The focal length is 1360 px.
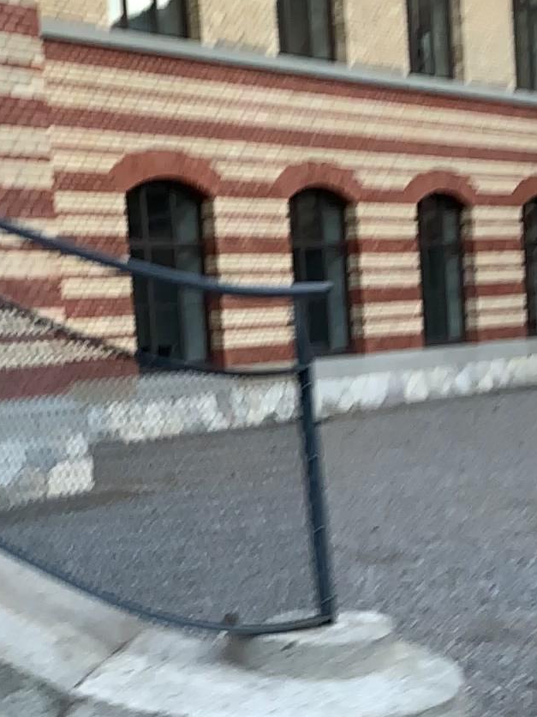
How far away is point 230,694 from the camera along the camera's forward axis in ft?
10.2

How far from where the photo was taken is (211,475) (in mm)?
3375

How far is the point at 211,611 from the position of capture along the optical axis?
11.0 ft

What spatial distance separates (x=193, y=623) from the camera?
3.40m

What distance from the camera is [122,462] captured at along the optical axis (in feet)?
11.1
